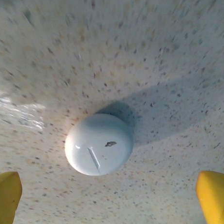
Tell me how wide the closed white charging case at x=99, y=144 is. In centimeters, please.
4.7cm
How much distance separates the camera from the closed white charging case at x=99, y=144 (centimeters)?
12.5cm
